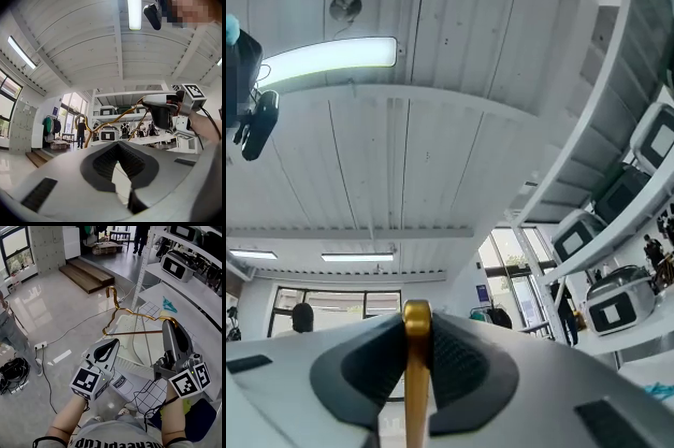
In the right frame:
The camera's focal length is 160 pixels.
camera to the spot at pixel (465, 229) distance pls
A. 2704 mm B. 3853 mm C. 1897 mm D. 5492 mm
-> A
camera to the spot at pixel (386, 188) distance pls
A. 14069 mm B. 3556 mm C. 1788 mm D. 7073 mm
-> C
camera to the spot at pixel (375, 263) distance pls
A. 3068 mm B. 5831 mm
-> A
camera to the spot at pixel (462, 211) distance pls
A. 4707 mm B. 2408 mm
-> B
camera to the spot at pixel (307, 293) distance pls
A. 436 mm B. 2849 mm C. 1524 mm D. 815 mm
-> B
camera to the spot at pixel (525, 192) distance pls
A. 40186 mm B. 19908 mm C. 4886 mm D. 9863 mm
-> C
